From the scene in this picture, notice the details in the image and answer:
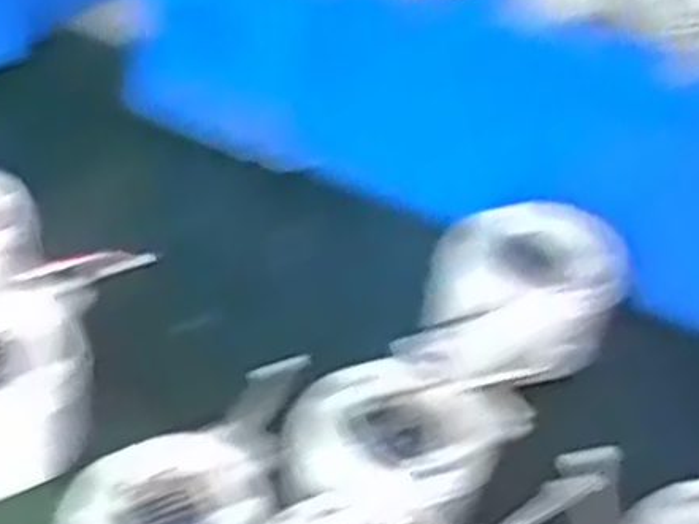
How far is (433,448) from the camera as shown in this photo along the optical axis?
413mm

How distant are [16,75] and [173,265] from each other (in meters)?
0.14

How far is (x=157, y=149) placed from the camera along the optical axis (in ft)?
2.04

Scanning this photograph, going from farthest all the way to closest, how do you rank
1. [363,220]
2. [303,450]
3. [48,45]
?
1. [48,45]
2. [363,220]
3. [303,450]

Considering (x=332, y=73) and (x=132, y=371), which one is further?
(x=132, y=371)

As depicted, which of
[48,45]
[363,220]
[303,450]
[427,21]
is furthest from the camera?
[48,45]

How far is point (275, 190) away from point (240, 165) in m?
0.02

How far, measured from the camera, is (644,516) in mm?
403

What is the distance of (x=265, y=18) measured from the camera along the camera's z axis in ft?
1.78

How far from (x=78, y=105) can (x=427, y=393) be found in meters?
0.30

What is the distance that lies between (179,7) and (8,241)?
0.15m

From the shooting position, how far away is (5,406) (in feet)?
1.38

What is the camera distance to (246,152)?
58.6 centimetres

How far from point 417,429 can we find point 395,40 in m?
0.18

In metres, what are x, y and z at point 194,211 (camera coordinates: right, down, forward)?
(-0.080, -0.026, 0.616)

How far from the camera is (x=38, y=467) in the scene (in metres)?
0.42

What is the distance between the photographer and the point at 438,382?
42.8 centimetres

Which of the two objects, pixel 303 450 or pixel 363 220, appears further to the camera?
pixel 363 220

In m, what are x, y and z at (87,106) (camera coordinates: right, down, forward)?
(-0.139, -0.082, 0.633)

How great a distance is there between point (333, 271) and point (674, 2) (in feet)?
0.65

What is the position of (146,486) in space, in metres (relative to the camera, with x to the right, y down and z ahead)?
(-0.065, 0.072, 0.382)

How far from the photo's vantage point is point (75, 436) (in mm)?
424

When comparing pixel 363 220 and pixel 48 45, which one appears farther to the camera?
pixel 48 45
